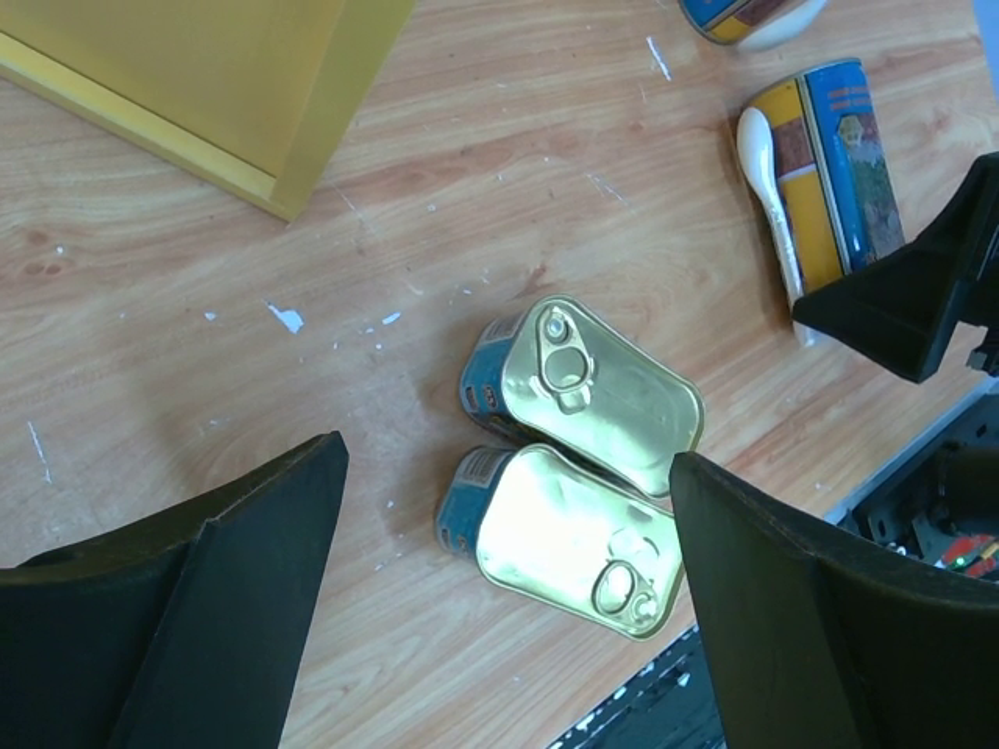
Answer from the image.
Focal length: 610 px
If detections are sorted by top-left-origin y in ascending order, which comes first, the tall can near 834,183 or the slim can near 556,534?
the tall can
Is it accurate to tell a viewer of this photo that the slim can near 556,534 sits on the left side of the tall can near 834,183?
yes
Viewed upside down, would the slim can near 556,534 look lower in the photo than the tall can near 834,183?
no
A point one quarter of the way from the tall can near 834,183 toward the slim can near 556,534 lies on which side of the tall can near 834,183, right or left?
left
